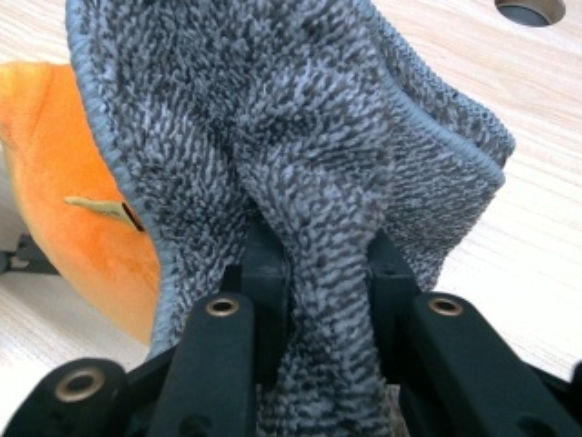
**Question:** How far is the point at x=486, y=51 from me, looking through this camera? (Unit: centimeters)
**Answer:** Estimated at 28.2 cm.

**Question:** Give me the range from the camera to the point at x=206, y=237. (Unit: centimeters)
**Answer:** Maybe 9.3 cm.

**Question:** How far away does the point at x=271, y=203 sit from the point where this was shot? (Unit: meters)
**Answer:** Roughly 0.080 m from the viewpoint.

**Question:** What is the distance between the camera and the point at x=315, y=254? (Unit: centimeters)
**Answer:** About 7.7 cm from the camera.

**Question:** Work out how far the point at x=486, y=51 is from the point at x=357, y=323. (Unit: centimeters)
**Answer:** approx 27.8 cm

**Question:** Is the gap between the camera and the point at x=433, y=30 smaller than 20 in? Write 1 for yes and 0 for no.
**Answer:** 1

